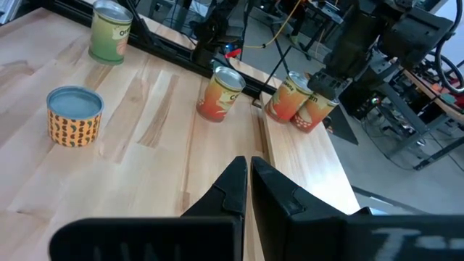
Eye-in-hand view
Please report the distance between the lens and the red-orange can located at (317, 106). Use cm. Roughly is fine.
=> Approx. 51 cm
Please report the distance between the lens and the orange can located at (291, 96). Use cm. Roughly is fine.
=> Approx. 50 cm
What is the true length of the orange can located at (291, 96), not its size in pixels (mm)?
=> Approx. 111 mm
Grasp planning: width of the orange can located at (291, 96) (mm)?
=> Approx. 60 mm
